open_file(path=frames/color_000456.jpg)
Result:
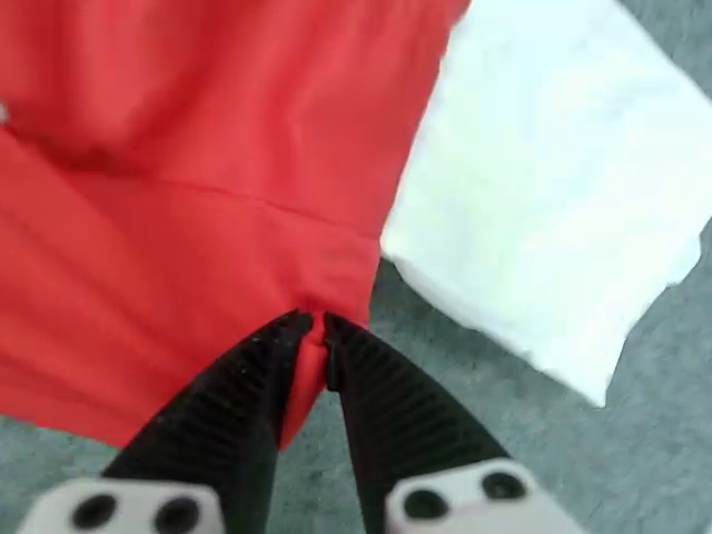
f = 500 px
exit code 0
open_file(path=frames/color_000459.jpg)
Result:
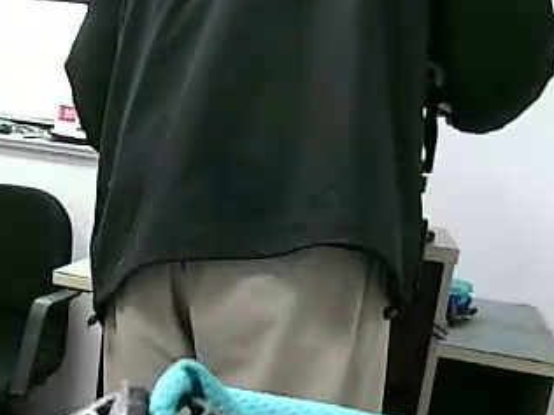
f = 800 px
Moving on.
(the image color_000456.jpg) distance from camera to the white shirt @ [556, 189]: 20.2 cm.
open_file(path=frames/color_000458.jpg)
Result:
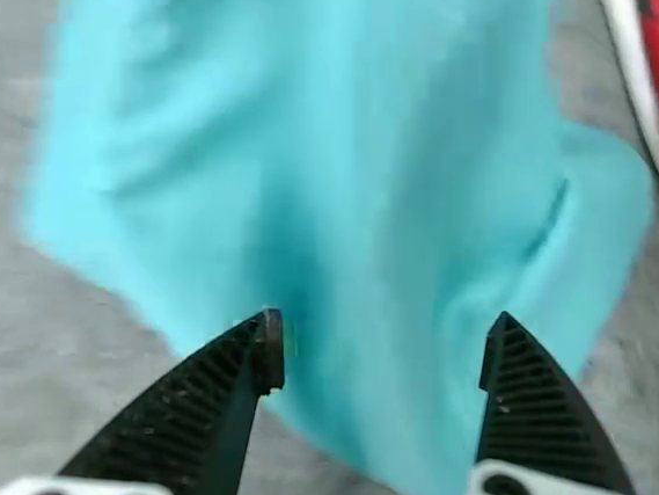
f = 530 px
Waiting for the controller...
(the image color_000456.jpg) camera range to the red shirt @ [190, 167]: 14.7 cm.
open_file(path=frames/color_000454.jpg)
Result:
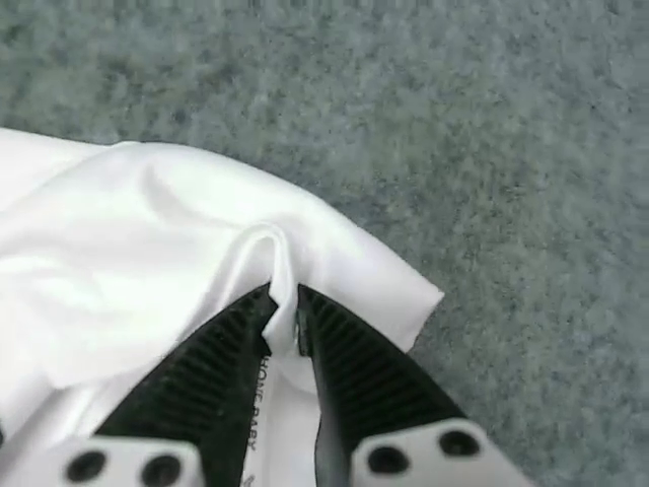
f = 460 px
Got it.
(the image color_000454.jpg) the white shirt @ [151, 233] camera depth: 12.9 cm.
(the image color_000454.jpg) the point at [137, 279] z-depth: 12.8 cm.
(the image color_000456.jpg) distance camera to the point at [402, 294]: 20.8 cm.
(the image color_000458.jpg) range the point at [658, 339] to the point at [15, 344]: 28.4 cm.
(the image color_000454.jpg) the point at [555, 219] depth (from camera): 19.6 cm.
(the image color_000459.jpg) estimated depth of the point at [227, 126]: 69.9 cm.
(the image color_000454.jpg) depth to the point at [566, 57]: 20.5 cm.
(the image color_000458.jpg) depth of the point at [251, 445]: 20.6 cm.
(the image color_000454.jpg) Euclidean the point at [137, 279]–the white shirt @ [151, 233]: 1.3 cm.
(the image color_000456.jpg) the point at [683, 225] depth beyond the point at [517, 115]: 3.9 cm.
